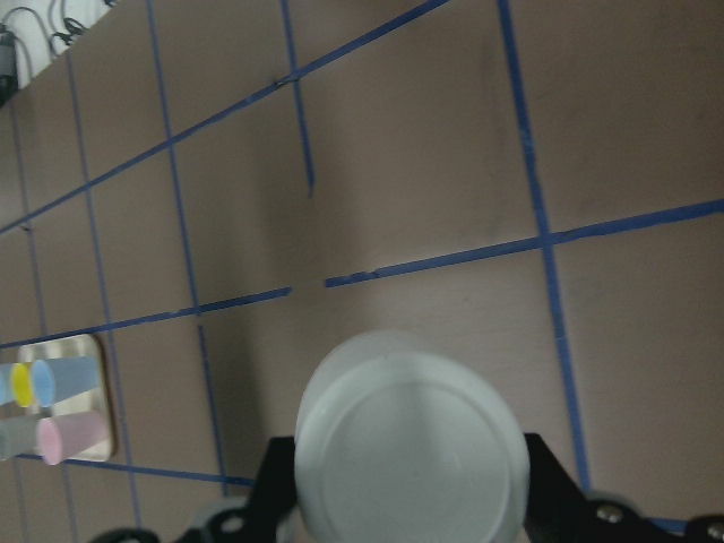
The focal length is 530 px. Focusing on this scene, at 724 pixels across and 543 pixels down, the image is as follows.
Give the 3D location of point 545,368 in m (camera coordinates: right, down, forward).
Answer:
(0.154, 0.082, 0.445)

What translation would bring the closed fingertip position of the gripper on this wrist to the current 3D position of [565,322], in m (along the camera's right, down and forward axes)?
(0.154, -0.015, 0.275)

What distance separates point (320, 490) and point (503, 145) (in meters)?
0.380

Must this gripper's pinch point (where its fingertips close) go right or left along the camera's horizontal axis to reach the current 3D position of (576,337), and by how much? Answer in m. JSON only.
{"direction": "right", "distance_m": 0.162}

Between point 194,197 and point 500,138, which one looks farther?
point 194,197

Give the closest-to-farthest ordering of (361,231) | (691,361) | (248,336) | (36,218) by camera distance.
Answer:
(691,361) → (361,231) → (248,336) → (36,218)

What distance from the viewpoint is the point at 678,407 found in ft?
1.308

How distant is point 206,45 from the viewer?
2.001ft

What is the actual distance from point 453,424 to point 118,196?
68.8 cm

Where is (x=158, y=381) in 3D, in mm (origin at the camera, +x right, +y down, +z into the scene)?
(-269, 145, 690)

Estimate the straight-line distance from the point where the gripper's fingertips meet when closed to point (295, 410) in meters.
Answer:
0.440

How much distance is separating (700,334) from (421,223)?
9.44 inches

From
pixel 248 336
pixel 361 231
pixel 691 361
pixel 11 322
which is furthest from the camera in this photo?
pixel 11 322

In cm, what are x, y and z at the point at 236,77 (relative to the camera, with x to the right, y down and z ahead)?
(-14.3, -21.8, 59.0)

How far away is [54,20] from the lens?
1.188 metres

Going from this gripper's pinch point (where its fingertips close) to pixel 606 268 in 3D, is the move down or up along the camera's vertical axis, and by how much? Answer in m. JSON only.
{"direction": "up", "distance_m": 0.060}

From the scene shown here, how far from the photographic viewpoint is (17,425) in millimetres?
836

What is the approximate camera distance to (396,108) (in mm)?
496

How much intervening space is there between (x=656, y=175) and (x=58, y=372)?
30.99 inches

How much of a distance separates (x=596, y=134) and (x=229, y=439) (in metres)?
0.514

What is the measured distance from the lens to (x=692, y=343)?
0.391 m

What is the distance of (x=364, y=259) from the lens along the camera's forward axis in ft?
1.721

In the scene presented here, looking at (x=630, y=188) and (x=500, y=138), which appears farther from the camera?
(x=500, y=138)

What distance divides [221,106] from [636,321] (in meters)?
0.481

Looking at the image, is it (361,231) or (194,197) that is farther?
(194,197)

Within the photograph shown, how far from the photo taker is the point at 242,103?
58.9 centimetres

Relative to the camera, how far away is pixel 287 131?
0.561 metres
